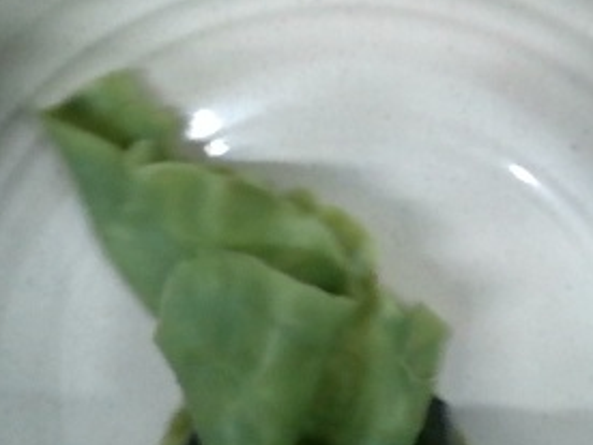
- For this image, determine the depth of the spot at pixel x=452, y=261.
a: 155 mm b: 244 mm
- a
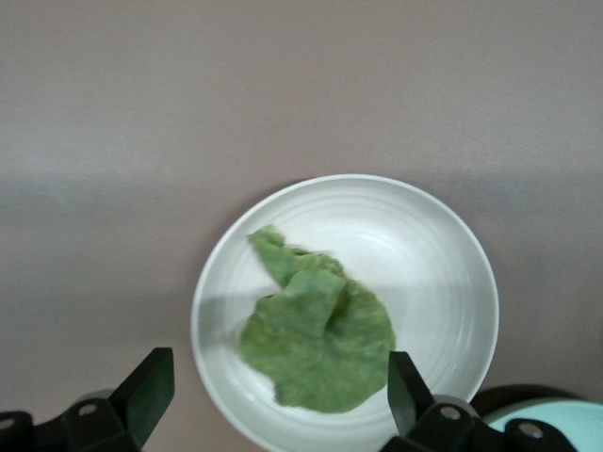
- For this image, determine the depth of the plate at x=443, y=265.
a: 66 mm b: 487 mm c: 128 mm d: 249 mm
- d
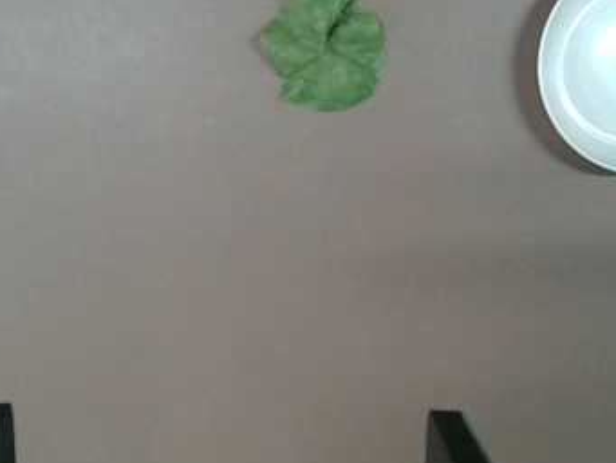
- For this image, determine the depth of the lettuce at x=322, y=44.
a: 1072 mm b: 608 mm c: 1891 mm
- b
